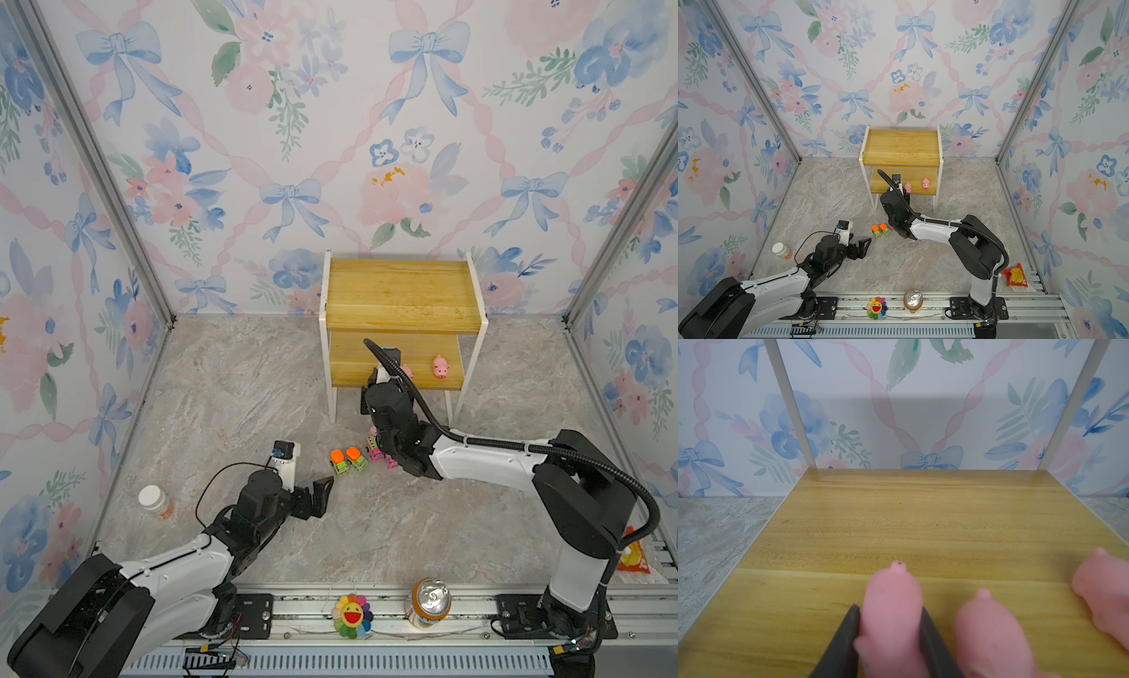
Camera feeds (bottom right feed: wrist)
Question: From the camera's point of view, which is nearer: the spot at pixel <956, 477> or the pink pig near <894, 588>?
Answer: I'd say the pink pig near <894, 588>.

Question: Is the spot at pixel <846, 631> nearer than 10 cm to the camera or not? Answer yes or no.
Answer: Yes

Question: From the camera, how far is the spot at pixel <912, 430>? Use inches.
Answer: 16.1 in or so.

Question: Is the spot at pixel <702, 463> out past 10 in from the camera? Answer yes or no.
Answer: Yes

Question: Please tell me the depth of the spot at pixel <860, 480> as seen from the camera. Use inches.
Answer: 8.5 in from the camera.

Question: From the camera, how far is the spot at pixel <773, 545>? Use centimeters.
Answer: 14.4 cm.

